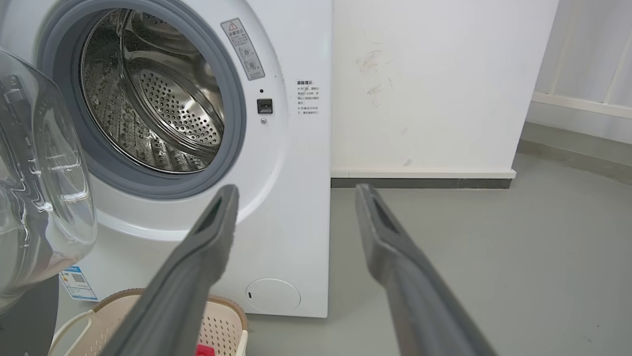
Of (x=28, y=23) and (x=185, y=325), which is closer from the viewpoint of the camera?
(x=185, y=325)

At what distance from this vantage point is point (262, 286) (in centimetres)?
59.4

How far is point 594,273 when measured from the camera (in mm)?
777

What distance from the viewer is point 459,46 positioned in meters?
0.915

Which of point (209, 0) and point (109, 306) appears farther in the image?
point (109, 306)

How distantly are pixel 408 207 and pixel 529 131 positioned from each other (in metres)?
0.818

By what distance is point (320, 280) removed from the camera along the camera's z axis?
578 millimetres

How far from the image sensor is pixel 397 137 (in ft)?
3.469

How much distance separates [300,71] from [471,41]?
2.461 feet

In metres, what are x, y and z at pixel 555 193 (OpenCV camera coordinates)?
(0.845, 0.054, 1.106)

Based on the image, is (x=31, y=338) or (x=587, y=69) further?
(x=587, y=69)

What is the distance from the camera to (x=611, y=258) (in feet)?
2.691

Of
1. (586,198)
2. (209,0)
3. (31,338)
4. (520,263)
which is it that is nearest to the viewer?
(31,338)

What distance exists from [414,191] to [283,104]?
83.3 cm

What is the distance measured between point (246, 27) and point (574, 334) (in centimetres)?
85.1

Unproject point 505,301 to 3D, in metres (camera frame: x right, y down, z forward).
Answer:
(0.433, 0.284, 0.709)

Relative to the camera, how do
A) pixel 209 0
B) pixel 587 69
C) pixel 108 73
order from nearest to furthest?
pixel 209 0, pixel 108 73, pixel 587 69

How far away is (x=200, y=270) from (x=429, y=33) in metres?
1.004

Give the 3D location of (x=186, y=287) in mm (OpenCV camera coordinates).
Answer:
(-32, 27, 71)

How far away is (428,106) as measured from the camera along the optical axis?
39.50 inches

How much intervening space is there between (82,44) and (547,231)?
1229mm

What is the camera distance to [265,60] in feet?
1.318

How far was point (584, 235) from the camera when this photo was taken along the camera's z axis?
0.905 meters
